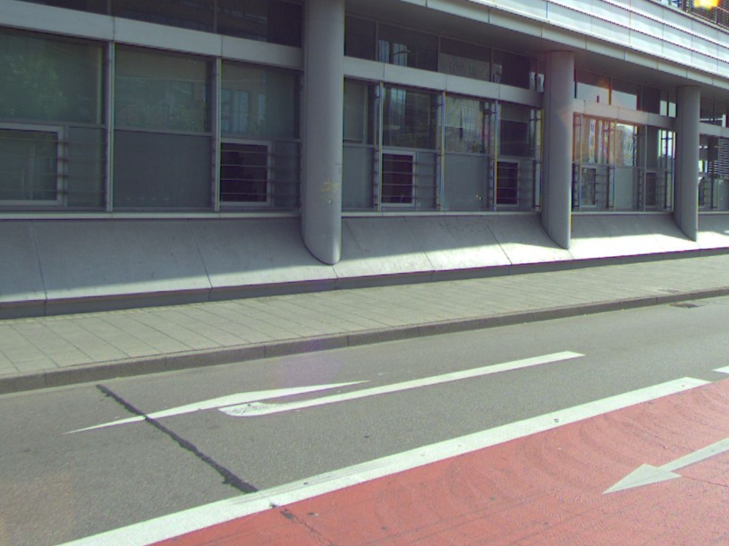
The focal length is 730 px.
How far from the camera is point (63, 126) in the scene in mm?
9270

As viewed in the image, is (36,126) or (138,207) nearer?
(36,126)

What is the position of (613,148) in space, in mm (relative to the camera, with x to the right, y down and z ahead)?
(6147, -2951, 17444)

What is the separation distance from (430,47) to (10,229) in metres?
7.65

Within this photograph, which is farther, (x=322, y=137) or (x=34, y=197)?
(x=322, y=137)

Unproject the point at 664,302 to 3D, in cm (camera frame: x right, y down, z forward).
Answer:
(473, 45, 1132)

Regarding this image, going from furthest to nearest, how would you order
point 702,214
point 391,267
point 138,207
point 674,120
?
point 702,214, point 674,120, point 391,267, point 138,207

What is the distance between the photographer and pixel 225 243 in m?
10.2

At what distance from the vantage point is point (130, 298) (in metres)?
9.04

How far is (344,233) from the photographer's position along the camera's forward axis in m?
11.5

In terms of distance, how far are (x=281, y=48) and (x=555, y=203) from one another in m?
6.67

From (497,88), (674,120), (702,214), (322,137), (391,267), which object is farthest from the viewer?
(702,214)

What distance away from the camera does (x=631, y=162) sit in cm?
1779

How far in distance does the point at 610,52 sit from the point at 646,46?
4.30ft

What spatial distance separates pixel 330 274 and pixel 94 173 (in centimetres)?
349

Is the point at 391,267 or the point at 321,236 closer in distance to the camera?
the point at 321,236

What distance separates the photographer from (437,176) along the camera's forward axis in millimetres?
13223

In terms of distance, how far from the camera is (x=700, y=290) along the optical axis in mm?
12173

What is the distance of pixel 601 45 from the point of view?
1434cm

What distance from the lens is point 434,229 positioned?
1274cm

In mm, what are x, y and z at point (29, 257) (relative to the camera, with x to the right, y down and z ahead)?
(-3860, -192, 8621)

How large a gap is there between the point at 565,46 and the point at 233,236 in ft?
26.5

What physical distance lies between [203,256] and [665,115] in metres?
13.5
